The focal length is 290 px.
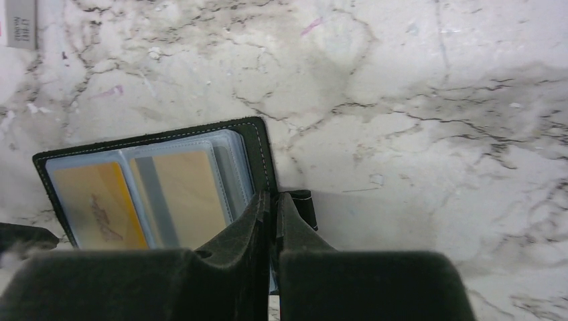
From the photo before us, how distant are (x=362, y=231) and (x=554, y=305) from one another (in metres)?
0.09

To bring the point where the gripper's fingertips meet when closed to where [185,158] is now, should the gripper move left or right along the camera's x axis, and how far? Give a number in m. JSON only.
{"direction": "left", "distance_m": 0.050}

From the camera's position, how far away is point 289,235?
8.8 cm

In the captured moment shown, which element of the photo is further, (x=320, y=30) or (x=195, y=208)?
(x=195, y=208)

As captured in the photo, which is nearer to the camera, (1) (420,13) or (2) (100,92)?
(1) (420,13)

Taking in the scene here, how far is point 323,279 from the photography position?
0.03 m

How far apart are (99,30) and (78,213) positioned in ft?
0.39

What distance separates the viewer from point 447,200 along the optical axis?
133 millimetres

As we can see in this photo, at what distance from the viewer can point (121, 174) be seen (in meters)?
0.17

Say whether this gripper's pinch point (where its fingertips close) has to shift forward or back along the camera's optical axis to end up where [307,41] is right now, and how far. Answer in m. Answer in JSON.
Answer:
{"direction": "back", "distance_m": 0.019}

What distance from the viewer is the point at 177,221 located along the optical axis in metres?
0.17

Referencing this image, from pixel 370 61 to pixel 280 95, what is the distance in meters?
0.04

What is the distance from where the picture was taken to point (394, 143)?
13.2 centimetres

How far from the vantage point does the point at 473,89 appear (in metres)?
0.12

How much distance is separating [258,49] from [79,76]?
0.11 meters

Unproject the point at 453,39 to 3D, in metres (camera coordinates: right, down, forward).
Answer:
(0.067, -0.050, 0.116)

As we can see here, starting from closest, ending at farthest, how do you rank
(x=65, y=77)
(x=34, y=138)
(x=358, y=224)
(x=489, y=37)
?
(x=489, y=37)
(x=358, y=224)
(x=65, y=77)
(x=34, y=138)

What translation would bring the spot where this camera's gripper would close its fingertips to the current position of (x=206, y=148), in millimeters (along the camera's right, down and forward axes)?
(-37, -26, 5)

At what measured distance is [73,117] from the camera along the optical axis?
0.18 metres

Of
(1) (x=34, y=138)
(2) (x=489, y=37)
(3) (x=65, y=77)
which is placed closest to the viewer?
(2) (x=489, y=37)

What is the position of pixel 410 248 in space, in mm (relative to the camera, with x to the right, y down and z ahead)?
(63, 43, 144)

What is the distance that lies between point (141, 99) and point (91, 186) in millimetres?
70

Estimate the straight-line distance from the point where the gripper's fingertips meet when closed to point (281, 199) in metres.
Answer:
0.02

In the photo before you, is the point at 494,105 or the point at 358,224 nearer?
the point at 494,105

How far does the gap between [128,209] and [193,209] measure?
4.7cm

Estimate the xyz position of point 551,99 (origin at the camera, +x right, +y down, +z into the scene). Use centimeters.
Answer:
(10.4, -2.5, 11.3)

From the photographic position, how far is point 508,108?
117 millimetres
